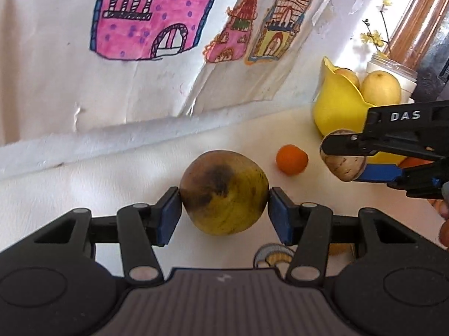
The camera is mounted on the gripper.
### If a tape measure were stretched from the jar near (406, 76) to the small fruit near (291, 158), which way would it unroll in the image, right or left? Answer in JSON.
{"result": "left"}

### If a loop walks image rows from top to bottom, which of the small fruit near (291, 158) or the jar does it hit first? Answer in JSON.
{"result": "the jar"}

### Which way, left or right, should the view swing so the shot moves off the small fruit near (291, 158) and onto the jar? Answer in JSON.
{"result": "right"}

